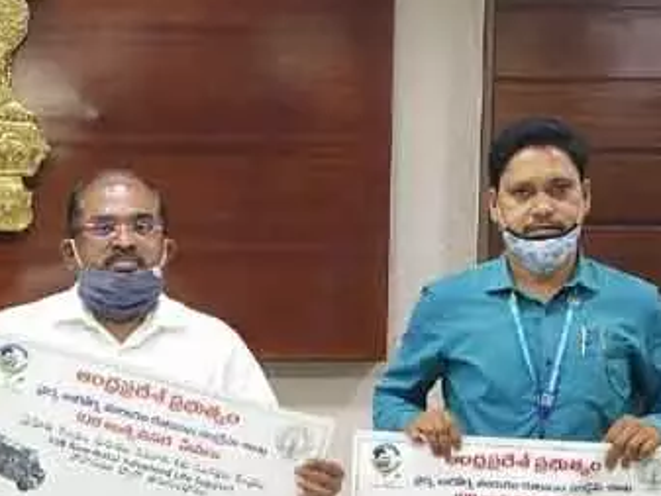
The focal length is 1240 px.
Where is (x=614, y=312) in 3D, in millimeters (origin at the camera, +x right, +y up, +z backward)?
(468, -113, -2163)

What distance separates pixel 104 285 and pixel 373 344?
1.28m

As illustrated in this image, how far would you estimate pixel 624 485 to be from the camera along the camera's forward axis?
2.03 m

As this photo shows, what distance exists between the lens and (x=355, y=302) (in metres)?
3.22

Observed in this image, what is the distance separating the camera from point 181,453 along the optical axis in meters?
1.91

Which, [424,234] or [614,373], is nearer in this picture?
[614,373]

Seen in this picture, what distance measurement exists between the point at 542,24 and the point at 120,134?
1075 mm

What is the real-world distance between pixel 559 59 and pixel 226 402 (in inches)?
64.9

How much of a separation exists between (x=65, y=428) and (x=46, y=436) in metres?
0.03

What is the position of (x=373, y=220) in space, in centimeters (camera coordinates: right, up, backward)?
(10, 7, -322)

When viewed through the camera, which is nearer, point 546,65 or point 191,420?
point 191,420

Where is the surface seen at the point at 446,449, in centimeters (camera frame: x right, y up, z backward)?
(18, -32, -199)

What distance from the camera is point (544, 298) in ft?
7.10

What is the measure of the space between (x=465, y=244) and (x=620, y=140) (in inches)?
17.8

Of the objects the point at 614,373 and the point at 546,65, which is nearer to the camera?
the point at 614,373

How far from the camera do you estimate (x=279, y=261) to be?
318cm

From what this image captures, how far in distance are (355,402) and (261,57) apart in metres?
0.93

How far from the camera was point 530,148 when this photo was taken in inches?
85.3

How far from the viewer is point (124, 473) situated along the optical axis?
1.90 meters

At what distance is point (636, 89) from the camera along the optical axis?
3.28m

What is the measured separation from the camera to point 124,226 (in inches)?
81.1
